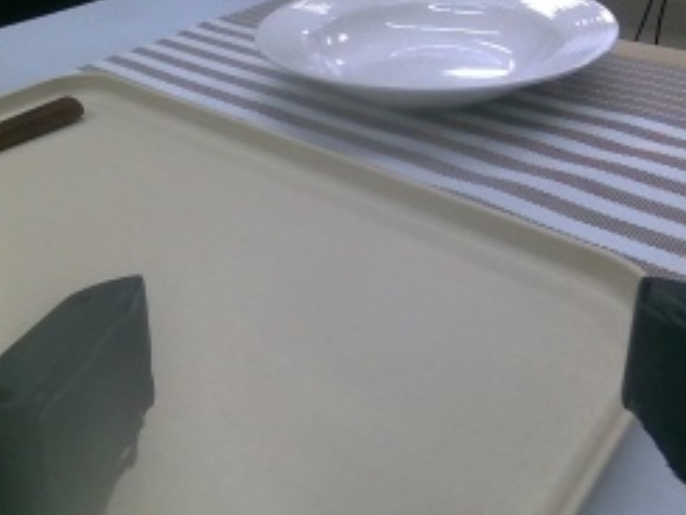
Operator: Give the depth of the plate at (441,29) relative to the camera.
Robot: 0.426 metres.
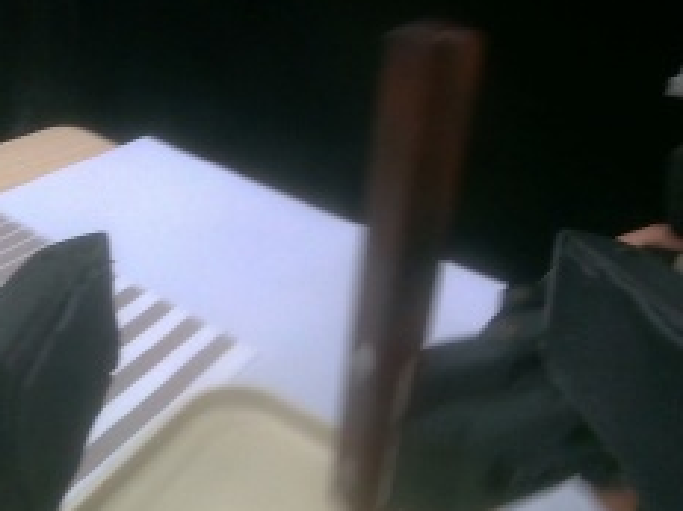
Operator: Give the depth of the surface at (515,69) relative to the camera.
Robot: 0.662 metres.
